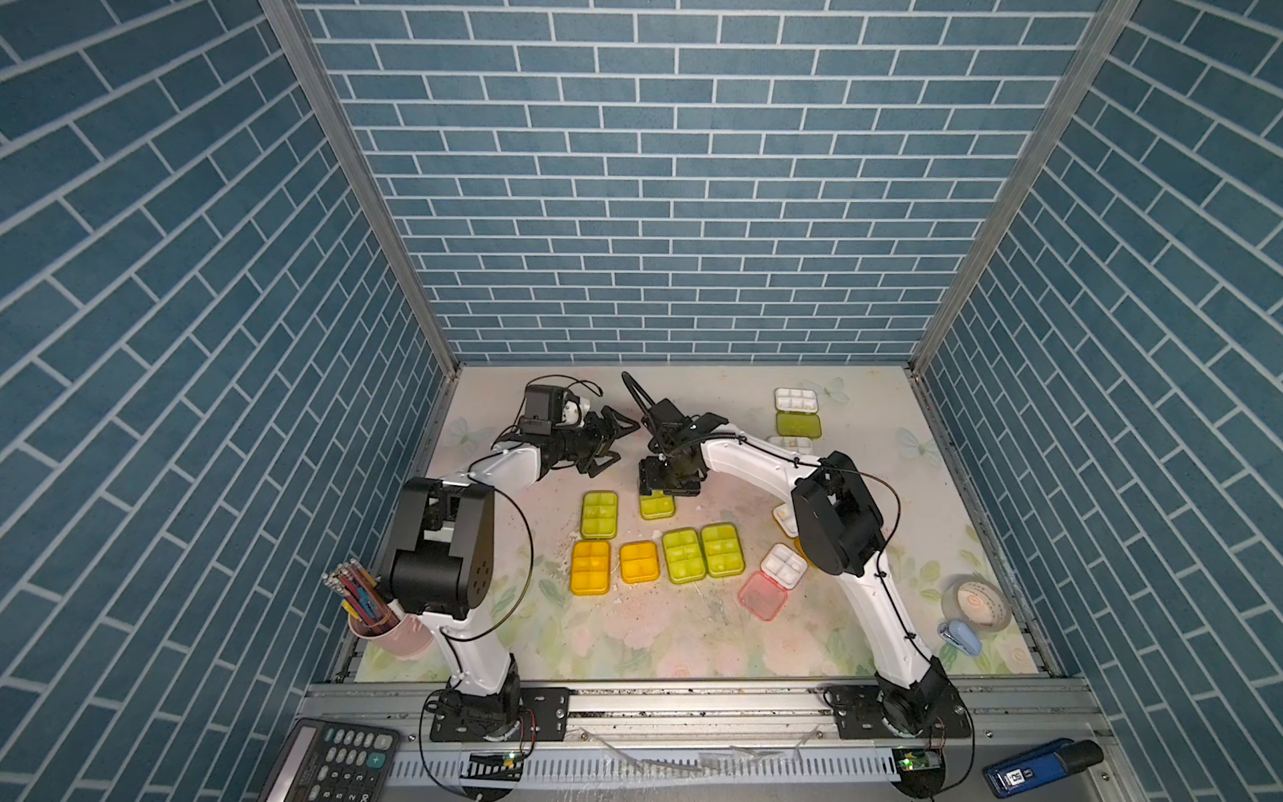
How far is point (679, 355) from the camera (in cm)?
126.3
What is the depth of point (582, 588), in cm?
87.0
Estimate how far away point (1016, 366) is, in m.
0.939
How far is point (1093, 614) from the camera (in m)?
0.773
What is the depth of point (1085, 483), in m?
0.782
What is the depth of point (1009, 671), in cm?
80.5
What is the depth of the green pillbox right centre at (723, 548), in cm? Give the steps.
Real size ≈ 9.7 cm
Edges: (719, 522), (727, 575)
Size in pixels = √((727 - 719)² + (575 - 522)²) = 54 px
Focal length ≈ 490 px
Distance = focal length × real size / size in pixels = 490 × 9.7 / 54 = 88.0 cm
